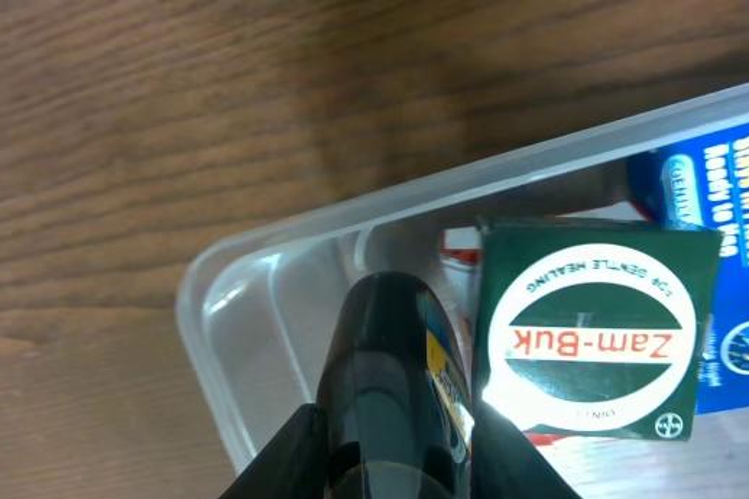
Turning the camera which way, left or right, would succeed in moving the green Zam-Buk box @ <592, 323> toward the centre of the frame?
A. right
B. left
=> A
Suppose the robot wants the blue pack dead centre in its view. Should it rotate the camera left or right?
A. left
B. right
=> B
